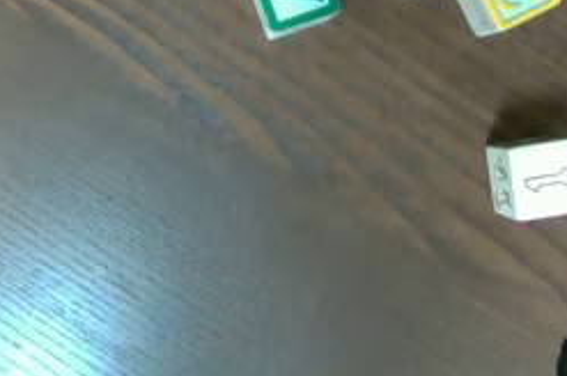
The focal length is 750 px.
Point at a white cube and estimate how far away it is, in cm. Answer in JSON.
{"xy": [536, 168], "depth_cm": 30.3}
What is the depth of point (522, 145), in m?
0.306
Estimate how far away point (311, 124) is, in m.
0.333
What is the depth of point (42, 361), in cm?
32.9
